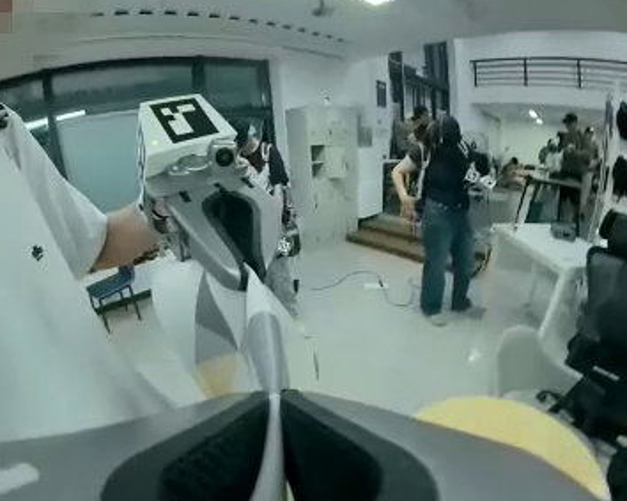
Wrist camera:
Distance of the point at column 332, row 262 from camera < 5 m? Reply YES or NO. YES
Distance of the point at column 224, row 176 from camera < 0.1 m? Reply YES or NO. NO
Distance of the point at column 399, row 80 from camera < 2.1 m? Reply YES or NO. NO
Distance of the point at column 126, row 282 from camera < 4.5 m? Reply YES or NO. YES
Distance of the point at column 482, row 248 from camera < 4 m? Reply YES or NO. YES
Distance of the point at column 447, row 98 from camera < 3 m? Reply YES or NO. NO
